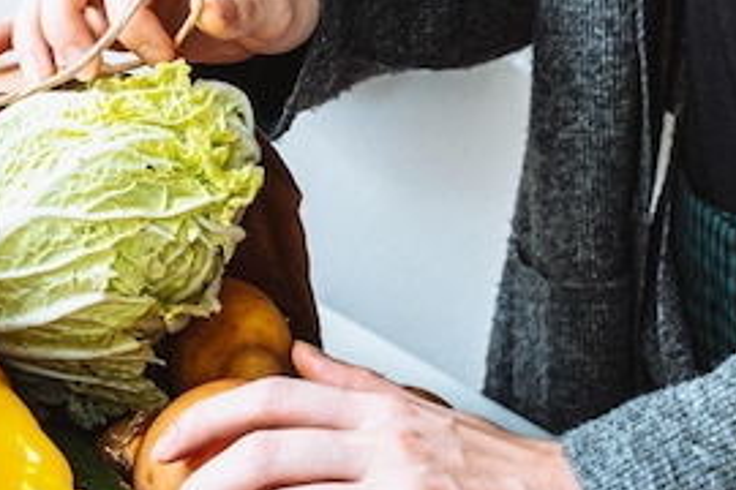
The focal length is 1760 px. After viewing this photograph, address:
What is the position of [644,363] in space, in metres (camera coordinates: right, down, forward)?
(0.20, 0.09, 1.26)

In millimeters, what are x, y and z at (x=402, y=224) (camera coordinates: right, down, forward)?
(34, -20, 1729)

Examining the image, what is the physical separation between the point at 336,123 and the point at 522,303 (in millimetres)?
453

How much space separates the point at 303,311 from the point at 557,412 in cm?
36

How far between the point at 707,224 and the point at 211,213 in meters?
0.44

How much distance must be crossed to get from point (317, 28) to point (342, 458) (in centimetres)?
36

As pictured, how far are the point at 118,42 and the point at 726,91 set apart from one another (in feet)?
1.40

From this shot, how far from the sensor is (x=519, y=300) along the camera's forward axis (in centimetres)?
131

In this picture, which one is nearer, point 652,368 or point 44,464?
point 44,464

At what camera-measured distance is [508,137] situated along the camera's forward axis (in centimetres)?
165

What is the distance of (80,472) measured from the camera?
811mm

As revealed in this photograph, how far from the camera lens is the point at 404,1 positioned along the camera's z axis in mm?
1180

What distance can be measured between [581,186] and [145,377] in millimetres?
422

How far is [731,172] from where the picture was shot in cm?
115

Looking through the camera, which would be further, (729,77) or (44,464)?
(729,77)

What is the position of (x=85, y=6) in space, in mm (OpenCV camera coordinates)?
(-155, -131, 966)

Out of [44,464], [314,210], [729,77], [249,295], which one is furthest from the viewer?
[314,210]

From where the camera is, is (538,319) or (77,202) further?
(538,319)

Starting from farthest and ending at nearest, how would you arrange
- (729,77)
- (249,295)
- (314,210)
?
(314,210) → (729,77) → (249,295)

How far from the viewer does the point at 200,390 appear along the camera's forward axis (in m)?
0.85

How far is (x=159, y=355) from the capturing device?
922 millimetres

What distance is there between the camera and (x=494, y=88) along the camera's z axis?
5.36ft

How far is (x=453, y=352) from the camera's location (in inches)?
70.4
